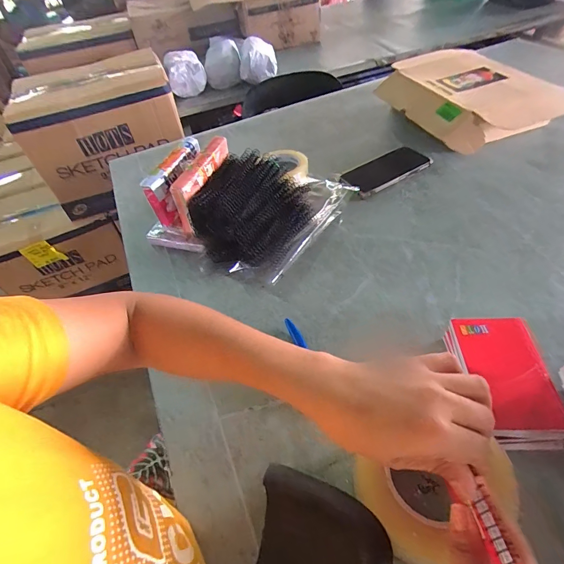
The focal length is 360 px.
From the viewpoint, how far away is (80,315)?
0.302 metres

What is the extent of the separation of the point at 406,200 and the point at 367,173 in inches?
3.76

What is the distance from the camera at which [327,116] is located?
91.0cm

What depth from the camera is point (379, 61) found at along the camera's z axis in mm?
1590

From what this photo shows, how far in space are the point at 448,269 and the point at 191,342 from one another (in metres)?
0.414

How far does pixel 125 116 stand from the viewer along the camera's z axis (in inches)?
47.05

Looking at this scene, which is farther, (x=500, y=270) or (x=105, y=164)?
(x=105, y=164)

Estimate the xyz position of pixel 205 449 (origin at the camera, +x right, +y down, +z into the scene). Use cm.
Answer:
(-8.5, 18.7, 39.9)

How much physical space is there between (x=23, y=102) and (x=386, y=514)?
158.9cm

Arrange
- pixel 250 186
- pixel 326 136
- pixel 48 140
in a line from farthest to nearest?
pixel 48 140 > pixel 326 136 > pixel 250 186

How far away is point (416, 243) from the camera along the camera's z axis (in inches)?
23.21

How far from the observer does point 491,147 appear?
2.415 ft

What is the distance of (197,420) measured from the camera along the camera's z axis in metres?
0.420

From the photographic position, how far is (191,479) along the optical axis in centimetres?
38.1

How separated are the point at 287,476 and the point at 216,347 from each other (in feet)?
0.443

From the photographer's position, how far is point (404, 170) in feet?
2.250

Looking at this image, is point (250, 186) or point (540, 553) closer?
point (540, 553)

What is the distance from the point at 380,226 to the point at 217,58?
121.5 centimetres

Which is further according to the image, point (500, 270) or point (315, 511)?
point (500, 270)

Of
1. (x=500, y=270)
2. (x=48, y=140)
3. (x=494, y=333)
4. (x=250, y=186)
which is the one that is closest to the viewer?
(x=494, y=333)

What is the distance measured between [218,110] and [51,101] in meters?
0.573

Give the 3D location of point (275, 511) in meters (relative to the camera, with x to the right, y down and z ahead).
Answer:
(-0.005, 0.198, 0.307)

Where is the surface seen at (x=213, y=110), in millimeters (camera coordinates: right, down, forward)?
(-273, -683, 1417)
